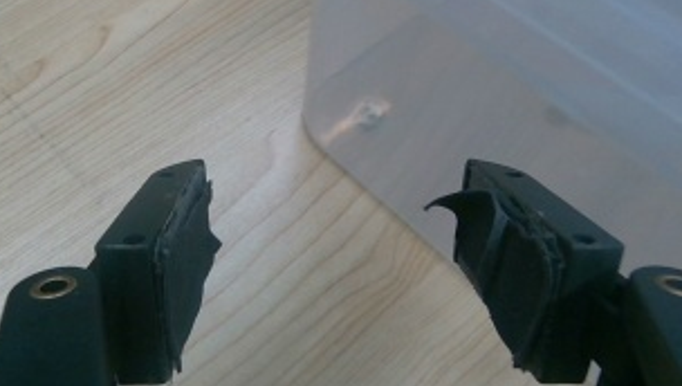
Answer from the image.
Question: Check whether the distance from the camera to the surface at (10, 245) is below 30 cm.
Answer: Yes

Question: Can you tell how far the box wall at (544, 72) is from the camera (centimeters)? No need to be exact.
Answer: 11 cm

Question: If I'm looking through this camera, how far away is the surface at (375, 295) (centimeters)? No need to be exact.
Answer: 17 cm

Question: Under 50 cm from the camera, the surface at (301, 173)?
Answer: Yes

Question: In three-dimensional space, how far apart are the surface at (102, 19) and the box wall at (544, 72) (centimeters)? No need to be exact.
Answer: 20 cm

Question: please estimate depth for the surface at (131, 158)
Measure in centimeters. No need to be exact.
Answer: 19 cm

Question: what's the real distance the surface at (131, 158) to the surface at (10, 245)
Measure in centimeters. No need to be exact.
Answer: 5 cm

Question: How far off is the surface at (335, 290) from whoever took this picture (centimeters)? No need to be exact.
Answer: 17 cm

